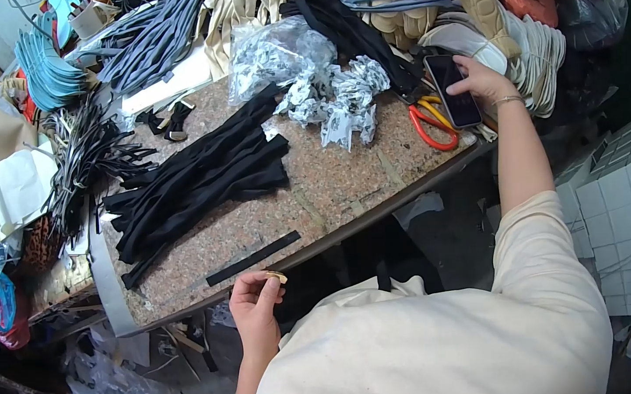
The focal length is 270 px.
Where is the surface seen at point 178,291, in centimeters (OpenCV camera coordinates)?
(-21.1, 14.9, 35.9)

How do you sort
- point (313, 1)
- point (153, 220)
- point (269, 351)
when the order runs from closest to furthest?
point (269, 351) → point (153, 220) → point (313, 1)

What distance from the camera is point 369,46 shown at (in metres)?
0.407

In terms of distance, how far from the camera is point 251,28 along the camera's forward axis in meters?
0.469

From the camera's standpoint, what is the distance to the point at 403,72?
1.336ft

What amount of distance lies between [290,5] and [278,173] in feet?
1.094

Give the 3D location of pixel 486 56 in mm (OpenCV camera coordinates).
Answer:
(338, -272, 399)

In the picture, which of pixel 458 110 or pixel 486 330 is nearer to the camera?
pixel 486 330

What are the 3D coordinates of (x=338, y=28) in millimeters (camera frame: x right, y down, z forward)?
(40, -307, 422)

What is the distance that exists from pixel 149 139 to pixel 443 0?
584 mm

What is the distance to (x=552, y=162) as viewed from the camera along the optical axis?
0.918 m

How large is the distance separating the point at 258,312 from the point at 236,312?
34 millimetres

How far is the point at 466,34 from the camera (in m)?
0.384

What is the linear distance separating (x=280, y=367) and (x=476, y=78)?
0.498 metres

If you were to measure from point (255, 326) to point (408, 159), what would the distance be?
33.8 centimetres

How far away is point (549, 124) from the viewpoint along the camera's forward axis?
0.538m

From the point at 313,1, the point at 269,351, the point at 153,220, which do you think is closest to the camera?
the point at 269,351

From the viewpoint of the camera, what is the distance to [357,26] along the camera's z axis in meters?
0.411

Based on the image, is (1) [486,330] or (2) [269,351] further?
(2) [269,351]

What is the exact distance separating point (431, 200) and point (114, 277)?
3.707 feet

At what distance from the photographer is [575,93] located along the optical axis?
43.0 centimetres

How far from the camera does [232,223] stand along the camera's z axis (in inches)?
15.23
